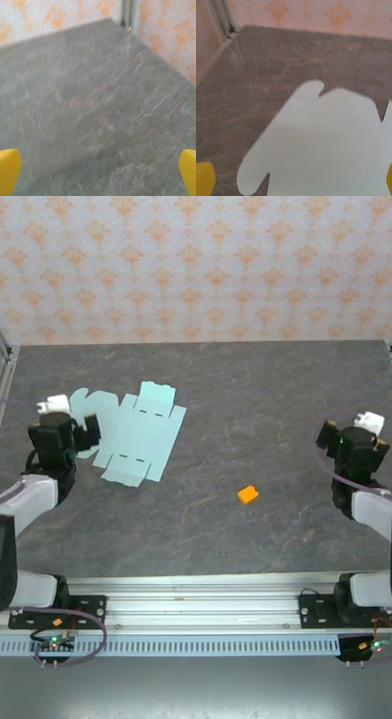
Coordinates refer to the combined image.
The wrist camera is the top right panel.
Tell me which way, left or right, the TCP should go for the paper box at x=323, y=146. The paper box at x=323, y=146? right.
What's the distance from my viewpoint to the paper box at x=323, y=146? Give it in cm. I'd say 23.7 cm.
